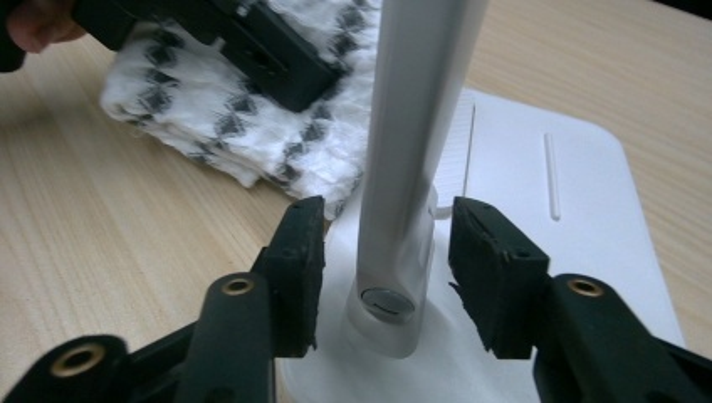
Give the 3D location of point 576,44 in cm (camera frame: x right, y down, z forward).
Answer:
(17.3, -12.2, 28.3)

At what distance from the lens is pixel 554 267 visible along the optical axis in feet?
0.424

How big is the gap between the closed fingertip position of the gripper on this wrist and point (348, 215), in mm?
30

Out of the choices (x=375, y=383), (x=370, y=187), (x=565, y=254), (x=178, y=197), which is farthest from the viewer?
(x=178, y=197)

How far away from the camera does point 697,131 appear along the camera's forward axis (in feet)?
0.713

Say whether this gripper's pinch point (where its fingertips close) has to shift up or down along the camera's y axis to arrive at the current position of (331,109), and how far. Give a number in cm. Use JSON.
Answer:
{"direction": "up", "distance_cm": 4.1}

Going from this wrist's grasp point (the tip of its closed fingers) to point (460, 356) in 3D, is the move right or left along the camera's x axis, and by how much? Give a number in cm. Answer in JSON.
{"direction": "right", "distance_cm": 2.3}

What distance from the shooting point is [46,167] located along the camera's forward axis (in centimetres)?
16.2

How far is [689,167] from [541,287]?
0.196 metres

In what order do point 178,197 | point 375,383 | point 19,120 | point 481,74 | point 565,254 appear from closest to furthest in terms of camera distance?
1. point 375,383
2. point 565,254
3. point 178,197
4. point 19,120
5. point 481,74

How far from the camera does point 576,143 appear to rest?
175 millimetres

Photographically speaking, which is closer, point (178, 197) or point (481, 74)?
point (178, 197)

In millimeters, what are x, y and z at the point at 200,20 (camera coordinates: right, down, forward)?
(-51, -60, 120)

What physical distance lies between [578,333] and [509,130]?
0.136 metres

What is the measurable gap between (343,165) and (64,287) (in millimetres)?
107

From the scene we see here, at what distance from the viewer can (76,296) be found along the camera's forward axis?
125 mm

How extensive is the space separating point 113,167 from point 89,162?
0.012 meters

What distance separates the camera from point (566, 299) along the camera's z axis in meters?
0.060

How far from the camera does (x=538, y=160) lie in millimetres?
161

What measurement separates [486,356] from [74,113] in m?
0.219

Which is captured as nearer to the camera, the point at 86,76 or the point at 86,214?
the point at 86,214

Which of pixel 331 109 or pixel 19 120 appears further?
pixel 19 120

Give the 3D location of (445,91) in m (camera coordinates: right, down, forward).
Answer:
(0.013, -0.015, 0.051)

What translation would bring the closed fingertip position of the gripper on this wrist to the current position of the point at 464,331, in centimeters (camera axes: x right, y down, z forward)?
(2.5, 3.5, 0.2)

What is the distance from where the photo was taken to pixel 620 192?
15.5 cm

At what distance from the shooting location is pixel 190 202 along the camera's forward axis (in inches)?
6.11

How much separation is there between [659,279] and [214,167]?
0.578ft
